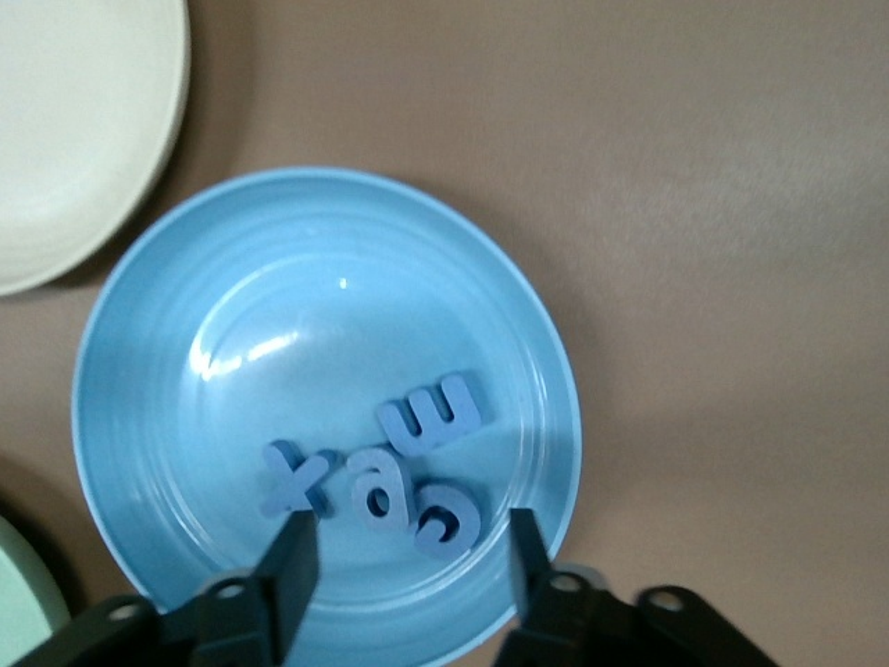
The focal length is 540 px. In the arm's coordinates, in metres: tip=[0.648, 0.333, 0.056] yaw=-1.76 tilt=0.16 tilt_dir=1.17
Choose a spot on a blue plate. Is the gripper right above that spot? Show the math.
Blue plate: at (297, 298)
Going straight down, the gripper lands at: (439, 471)
Gap right in the picture ≈ -0.058 m
Gap up in the picture ≈ 0.071 m
Picture right, in the arm's axes = (cos(yaw), sin(yaw)) = (cos(-1.76), sin(-1.76)) = (-0.188, -0.982)
Picture up, in the arm's axes = (-sin(yaw), cos(yaw)) = (0.982, -0.188)
Move = gap right × picture right + gap up × picture up = -0.058 × (-0.188, -0.982) + 0.071 × (0.982, -0.188) = (0.081, 0.044) m
Target = tip + move = (0.648, 0.333) + (0.081, 0.044) = (0.729, 0.377) m
Distance to move = √(0.081² + 0.044²) = 0.092 m
Lined up (within 0.02 m)? 0.092 ≥ 0.02, so no
